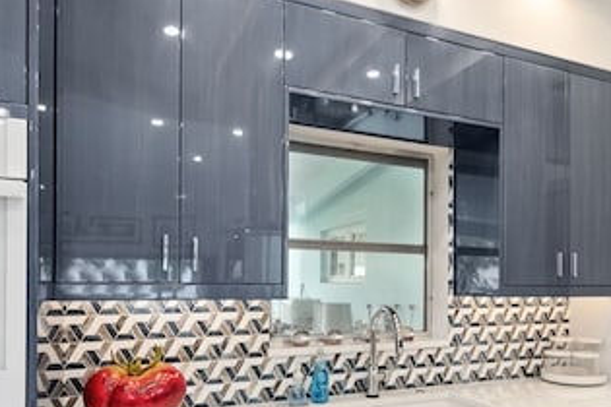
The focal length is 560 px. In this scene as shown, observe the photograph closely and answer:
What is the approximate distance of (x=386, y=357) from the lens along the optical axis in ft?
8.08

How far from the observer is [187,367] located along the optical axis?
2111 mm

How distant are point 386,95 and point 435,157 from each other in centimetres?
70

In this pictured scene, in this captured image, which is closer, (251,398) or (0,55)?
(0,55)

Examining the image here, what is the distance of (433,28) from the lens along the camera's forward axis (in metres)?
2.37

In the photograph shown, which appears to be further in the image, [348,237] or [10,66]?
[348,237]

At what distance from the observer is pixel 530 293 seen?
241cm

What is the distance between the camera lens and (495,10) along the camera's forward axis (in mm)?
2535

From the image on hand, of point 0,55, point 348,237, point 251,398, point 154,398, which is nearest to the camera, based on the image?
point 0,55

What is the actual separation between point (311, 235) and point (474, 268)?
2.54 feet

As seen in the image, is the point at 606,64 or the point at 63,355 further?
the point at 606,64

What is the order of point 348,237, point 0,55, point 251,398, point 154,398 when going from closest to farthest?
point 0,55 < point 154,398 < point 251,398 < point 348,237

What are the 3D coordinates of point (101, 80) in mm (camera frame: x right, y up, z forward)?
(-618, 365, 1881)

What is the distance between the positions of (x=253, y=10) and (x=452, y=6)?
2.93 ft

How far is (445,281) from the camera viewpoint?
8.74 ft

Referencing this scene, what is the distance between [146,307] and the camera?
2.10 meters

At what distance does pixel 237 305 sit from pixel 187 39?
98 cm

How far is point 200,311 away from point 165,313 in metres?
0.13

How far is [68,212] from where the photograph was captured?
1.79 metres

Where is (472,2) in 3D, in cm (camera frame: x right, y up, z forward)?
(73, 85, 249)

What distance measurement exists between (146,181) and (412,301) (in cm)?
146

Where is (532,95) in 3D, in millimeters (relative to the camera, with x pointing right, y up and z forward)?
(1042, 481, 2529)

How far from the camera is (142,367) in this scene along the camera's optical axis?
6.13 feet
